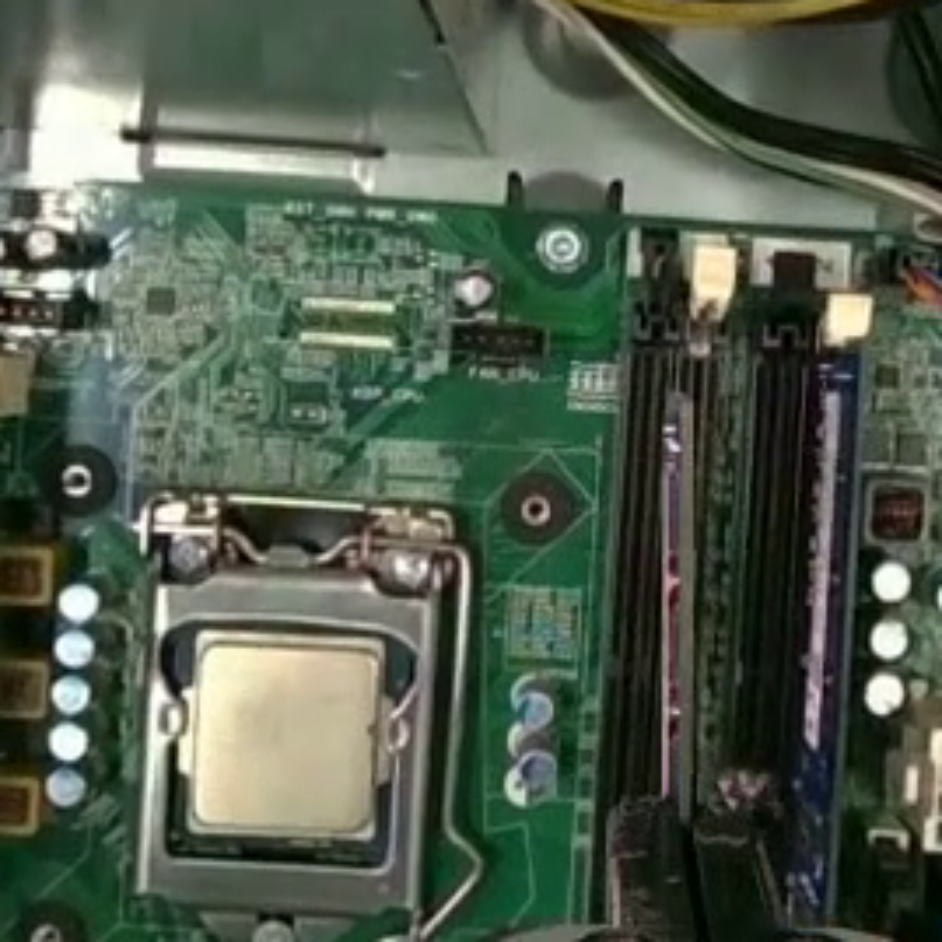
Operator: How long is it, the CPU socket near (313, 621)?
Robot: about 7.1 centimetres
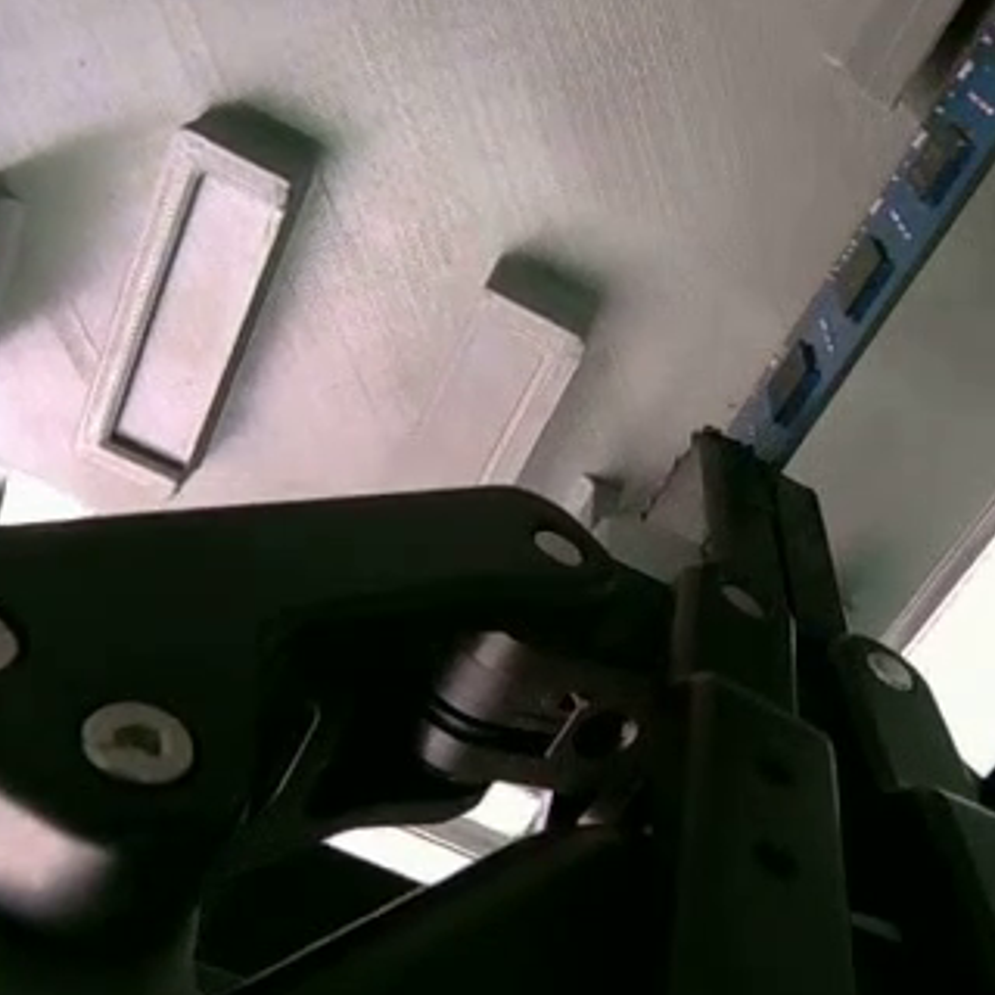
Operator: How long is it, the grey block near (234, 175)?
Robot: about 6.0 centimetres
